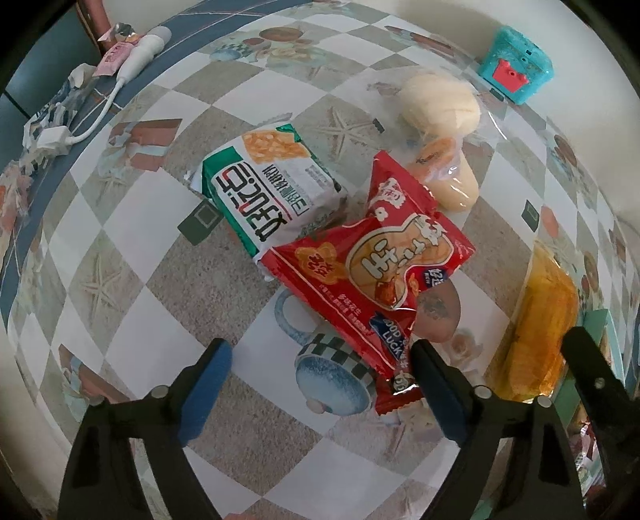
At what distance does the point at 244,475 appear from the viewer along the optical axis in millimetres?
104

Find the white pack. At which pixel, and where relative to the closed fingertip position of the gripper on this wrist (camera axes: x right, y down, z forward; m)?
(272,180), offset (-0.021, -0.078, -0.025)

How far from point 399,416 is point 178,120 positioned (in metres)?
0.256

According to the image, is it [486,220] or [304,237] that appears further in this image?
[486,220]

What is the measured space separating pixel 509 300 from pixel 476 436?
0.124 metres

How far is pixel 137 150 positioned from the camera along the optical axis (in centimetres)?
13.6

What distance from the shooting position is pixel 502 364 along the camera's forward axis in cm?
12.3

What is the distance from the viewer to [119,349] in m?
0.112

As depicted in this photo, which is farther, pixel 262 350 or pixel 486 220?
pixel 486 220

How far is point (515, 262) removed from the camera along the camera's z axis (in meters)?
0.135

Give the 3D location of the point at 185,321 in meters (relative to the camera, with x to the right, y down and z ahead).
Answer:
(-0.073, 0.025, 0.119)

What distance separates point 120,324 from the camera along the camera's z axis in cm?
11.5

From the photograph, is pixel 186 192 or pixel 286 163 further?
pixel 186 192

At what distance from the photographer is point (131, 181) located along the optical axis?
13.1 cm

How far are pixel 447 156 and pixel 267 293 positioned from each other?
4.63 inches

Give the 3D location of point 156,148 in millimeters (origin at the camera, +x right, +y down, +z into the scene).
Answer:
(-122, -95, 137)

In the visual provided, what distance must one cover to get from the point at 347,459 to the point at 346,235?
0.121m

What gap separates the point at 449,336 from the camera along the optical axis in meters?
0.125
